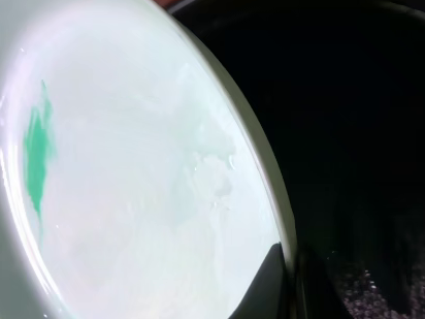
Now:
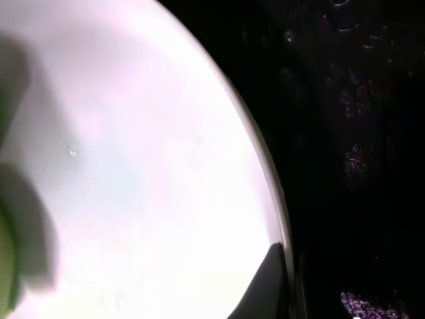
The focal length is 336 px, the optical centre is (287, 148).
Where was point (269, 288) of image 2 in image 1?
on the gripper
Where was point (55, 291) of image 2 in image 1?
[141, 238]
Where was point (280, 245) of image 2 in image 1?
on the gripper
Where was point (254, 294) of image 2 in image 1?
on the gripper
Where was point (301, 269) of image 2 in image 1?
on the gripper
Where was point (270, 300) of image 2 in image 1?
on the gripper
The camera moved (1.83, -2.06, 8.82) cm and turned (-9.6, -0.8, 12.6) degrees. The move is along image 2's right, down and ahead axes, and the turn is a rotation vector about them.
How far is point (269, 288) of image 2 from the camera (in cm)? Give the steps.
Same point in image 1: it moves with the camera, so can't triangulate
Depth by eye: about 6.8 cm
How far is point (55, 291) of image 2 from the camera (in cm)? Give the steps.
Same point in image 1: (141, 238)
Lens distortion: small
Corrected for the turn = (141, 238) rotated by (9.6, 0.8, -12.6) degrees = (168, 207)
Shift in x = 168 - 55 = 113 px
Pixels from centre = 168 - 287 = -119 px
Depth = (focal length * move right - pixels from centre * move ahead) / shift = (336 * 1.83 - (-119) * 8.82) / 113 = (614.88 - (-1049.58)) / 113 = 1664.46 / 113 = 14.7 cm
